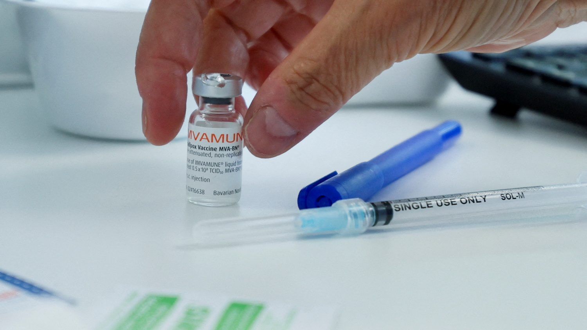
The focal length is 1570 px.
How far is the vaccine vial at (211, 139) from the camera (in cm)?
40.9
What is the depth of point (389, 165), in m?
0.422
